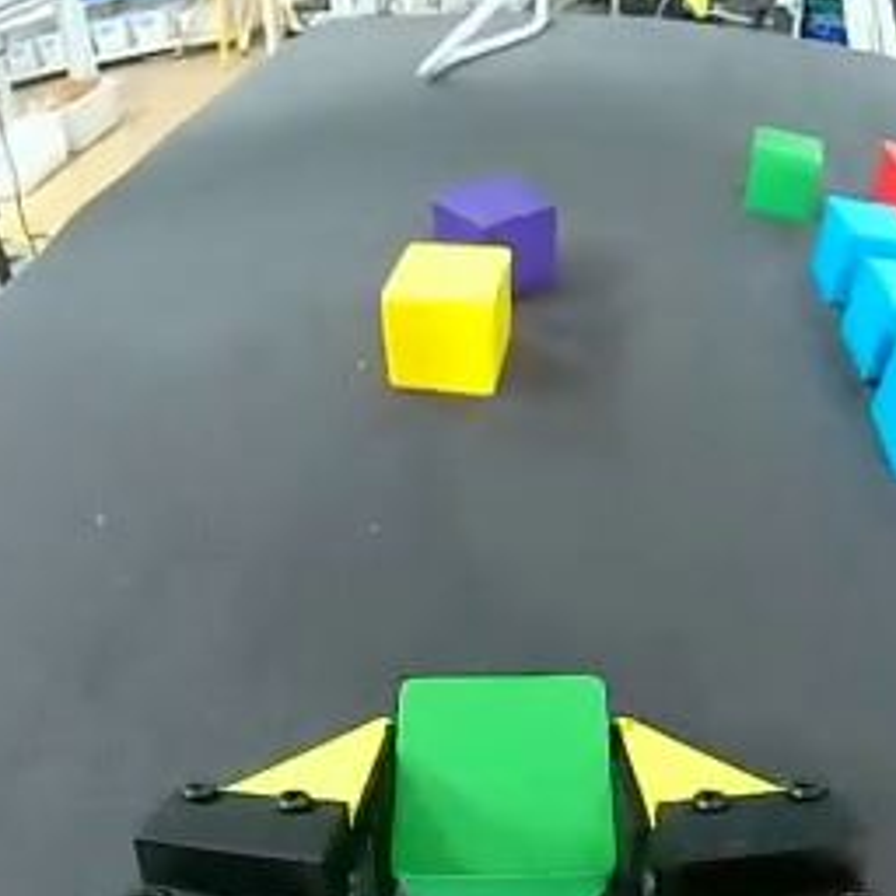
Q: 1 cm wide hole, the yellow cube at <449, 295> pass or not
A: nope
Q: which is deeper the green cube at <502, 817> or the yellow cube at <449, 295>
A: yellow cube
